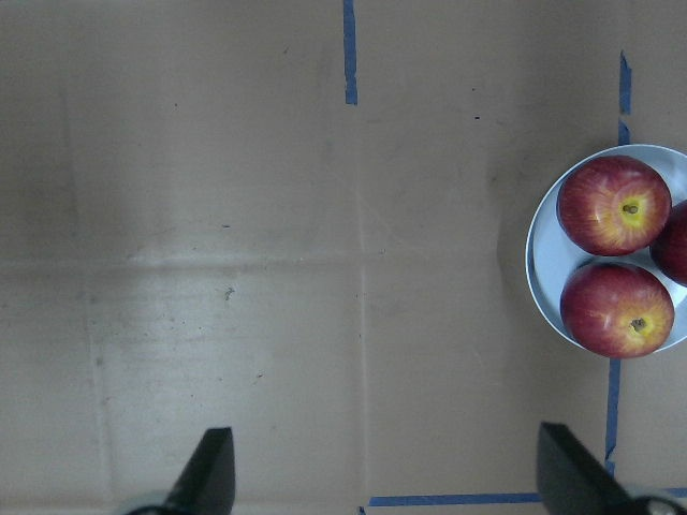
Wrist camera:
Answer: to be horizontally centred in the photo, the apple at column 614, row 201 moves left.
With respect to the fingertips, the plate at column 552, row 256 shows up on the right side of the frame.
